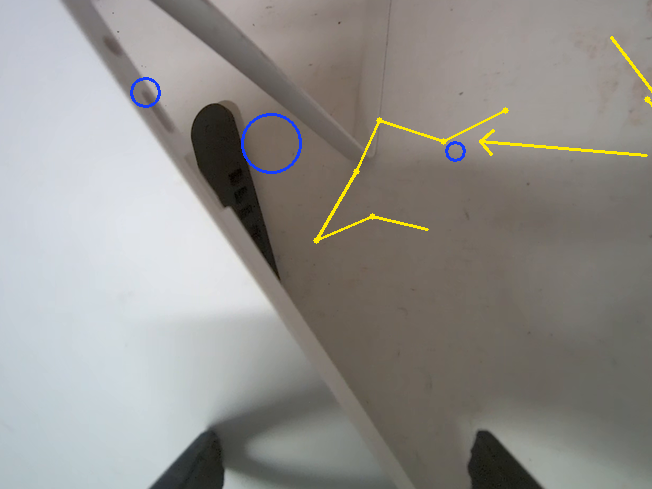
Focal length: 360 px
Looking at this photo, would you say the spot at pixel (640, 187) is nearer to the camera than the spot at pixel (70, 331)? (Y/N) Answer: N
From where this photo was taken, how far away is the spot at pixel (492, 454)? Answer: The depth is 0.081 m.
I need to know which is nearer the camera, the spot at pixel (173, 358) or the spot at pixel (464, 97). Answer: The spot at pixel (173, 358).
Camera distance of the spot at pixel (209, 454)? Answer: I'd estimate 0.087 m.
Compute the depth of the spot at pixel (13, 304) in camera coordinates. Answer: About 0.089 m.
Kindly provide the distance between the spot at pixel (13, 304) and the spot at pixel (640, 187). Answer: That's roughly 0.197 m.
